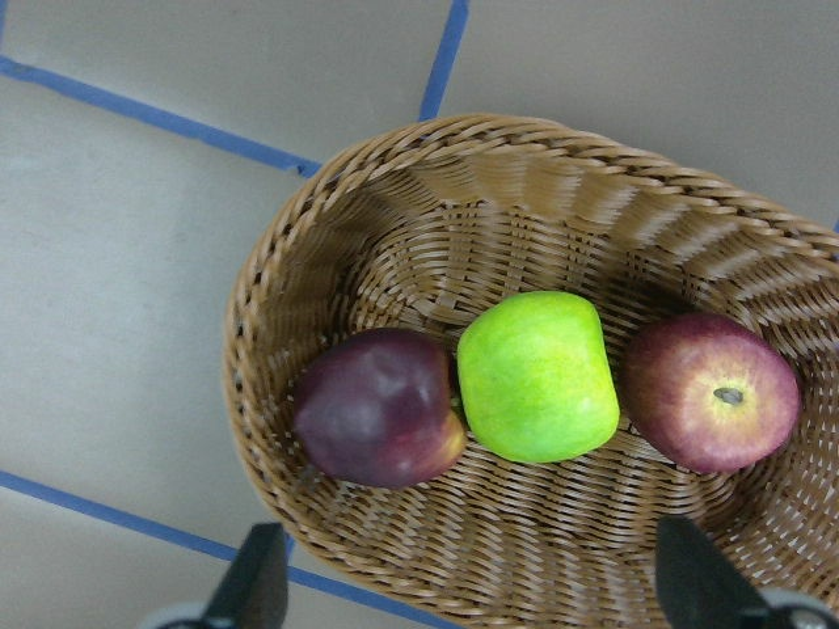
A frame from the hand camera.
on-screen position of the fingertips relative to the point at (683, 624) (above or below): Above.
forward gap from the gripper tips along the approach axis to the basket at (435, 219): 17.3 cm.
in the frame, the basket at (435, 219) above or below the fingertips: Above.
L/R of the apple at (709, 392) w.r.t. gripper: Right.
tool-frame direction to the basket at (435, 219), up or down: Up.
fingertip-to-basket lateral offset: Left by 0.5 cm.
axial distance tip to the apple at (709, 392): 11.5 cm.
